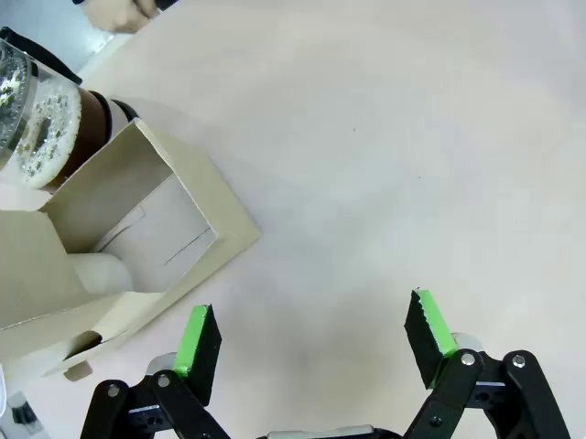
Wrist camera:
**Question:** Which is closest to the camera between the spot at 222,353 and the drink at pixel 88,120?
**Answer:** Between the drink at pixel 88,120 and the spot at 222,353, the nearer to the camera turns out to be the drink at pixel 88,120.

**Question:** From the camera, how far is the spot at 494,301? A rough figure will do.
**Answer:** The spot at 494,301 sits 0.22 m from the camera.

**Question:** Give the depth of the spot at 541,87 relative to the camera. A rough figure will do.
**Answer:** The spot at 541,87 has a depth from the camera of 0.22 m.

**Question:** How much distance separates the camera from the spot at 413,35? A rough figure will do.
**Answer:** The spot at 413,35 is at a depth of 0.24 m.

